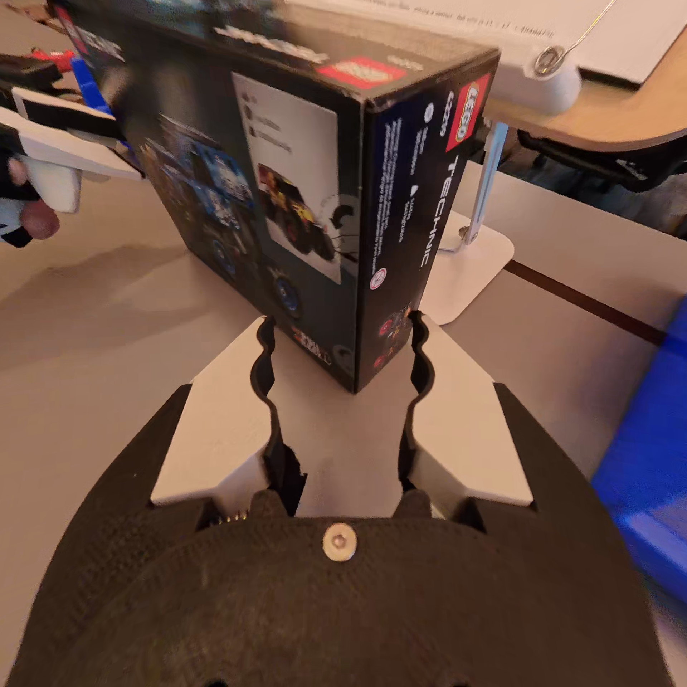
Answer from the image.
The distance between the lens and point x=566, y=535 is 5.4cm.
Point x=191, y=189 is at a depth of 19.9cm.
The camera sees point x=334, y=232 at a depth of 11.7cm.
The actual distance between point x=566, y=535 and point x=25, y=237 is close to 41.8cm.
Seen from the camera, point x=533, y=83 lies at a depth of 13.9cm.
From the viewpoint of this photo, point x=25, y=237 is 26.6cm away.
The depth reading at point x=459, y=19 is 16.0cm.
